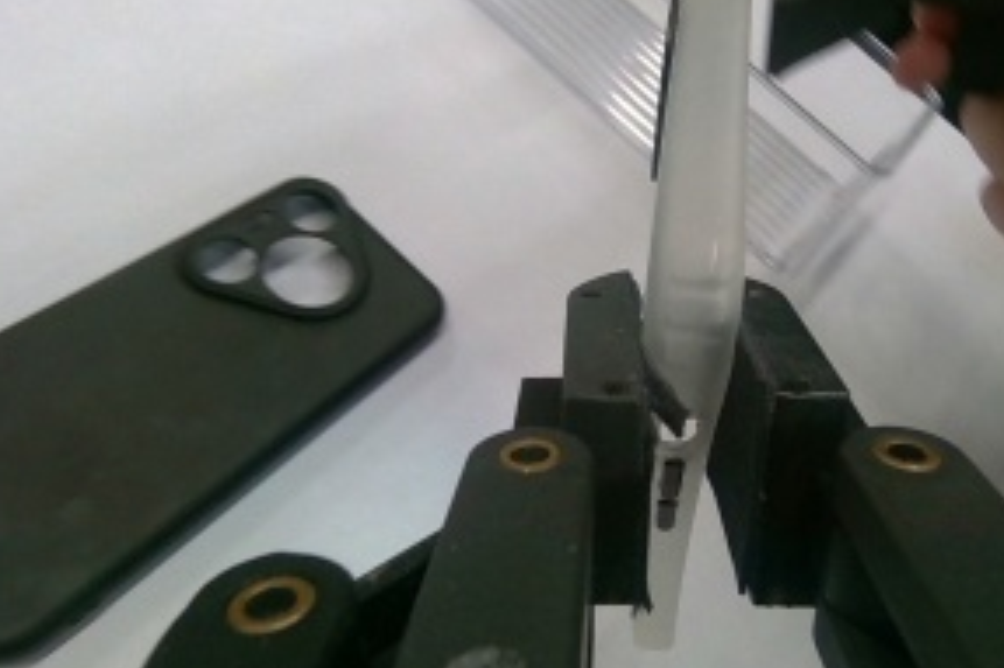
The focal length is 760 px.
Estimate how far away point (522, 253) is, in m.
0.312
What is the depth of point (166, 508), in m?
0.206
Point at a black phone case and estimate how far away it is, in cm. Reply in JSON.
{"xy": [47, 456], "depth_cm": 20.0}
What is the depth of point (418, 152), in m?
0.317
